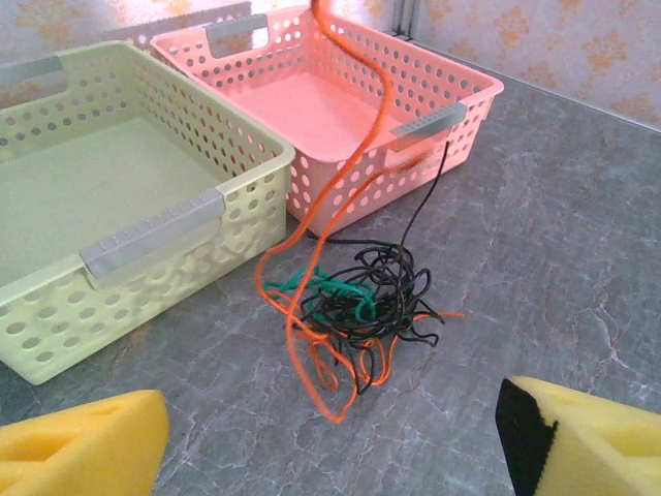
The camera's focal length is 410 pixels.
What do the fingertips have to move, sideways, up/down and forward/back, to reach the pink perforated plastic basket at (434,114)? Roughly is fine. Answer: Right by 3 inches, then up by 1 inch, then forward by 10 inches.
